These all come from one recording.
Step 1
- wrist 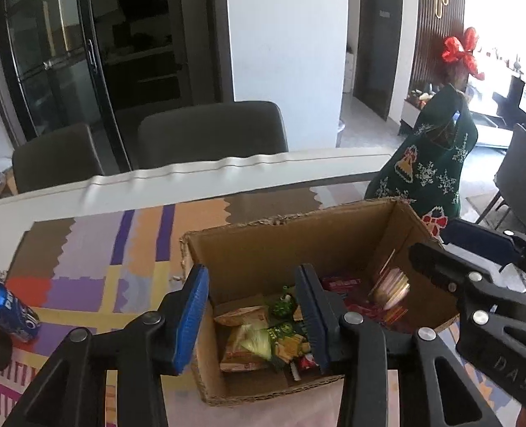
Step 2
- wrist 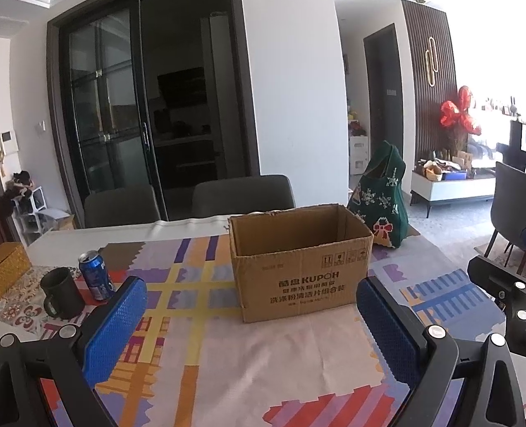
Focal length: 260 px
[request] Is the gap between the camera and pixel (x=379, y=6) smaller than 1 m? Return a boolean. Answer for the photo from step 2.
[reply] false
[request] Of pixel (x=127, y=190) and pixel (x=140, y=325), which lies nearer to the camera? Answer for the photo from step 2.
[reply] pixel (x=140, y=325)
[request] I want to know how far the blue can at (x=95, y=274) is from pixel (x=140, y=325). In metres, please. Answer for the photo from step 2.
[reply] 0.155 m
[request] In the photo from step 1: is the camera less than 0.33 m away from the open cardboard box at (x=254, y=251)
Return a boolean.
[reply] true
